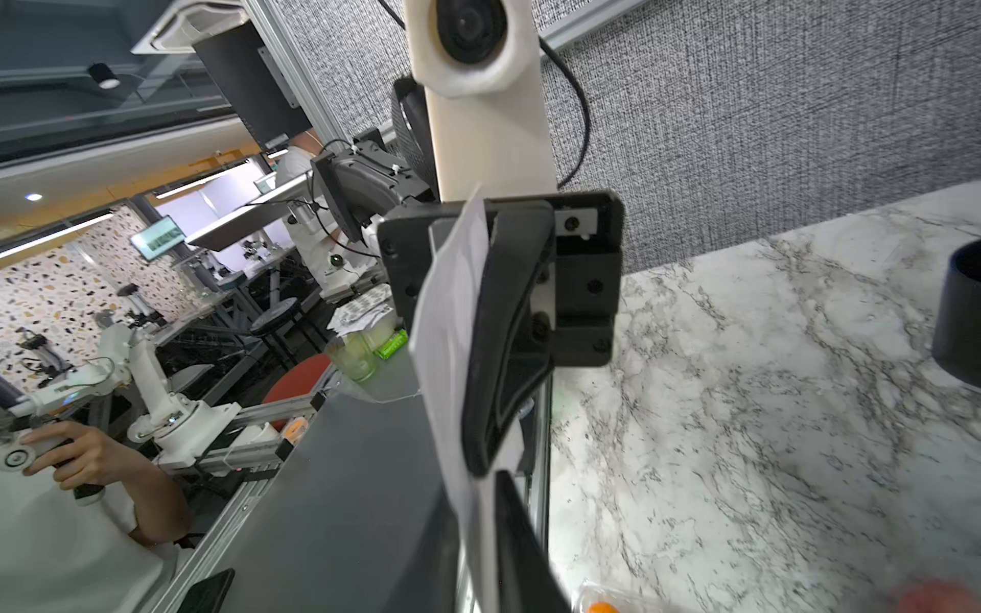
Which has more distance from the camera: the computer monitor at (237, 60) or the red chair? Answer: red chair
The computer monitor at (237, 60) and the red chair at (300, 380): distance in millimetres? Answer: 940
